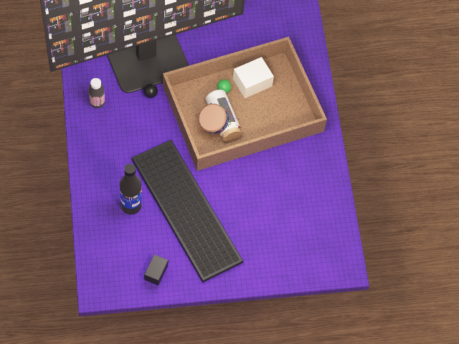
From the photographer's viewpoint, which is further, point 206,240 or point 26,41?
point 26,41

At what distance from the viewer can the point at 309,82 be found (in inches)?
148.36

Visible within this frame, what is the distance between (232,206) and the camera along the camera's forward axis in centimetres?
365.5

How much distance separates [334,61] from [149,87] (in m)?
1.06

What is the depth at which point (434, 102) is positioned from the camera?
14.961ft

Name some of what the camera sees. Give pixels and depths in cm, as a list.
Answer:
- bottle (96, 93): 370.2 cm
- ball (224, 85): 378.4 cm

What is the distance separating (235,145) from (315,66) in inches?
16.12

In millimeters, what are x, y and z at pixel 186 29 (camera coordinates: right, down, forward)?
(-128, -422, 3767)

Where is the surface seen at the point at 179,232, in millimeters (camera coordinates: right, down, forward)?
(-140, 170, 3592)

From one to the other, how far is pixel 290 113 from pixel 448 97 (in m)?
0.98

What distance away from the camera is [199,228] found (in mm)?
3601

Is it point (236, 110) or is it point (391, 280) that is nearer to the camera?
point (236, 110)

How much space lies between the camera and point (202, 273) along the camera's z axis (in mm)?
3540

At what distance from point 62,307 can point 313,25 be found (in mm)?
1212

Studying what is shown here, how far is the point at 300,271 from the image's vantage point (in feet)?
11.73

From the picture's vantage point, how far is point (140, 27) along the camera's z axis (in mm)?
3665

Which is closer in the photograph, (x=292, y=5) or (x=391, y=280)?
(x=292, y=5)

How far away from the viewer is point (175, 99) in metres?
3.72
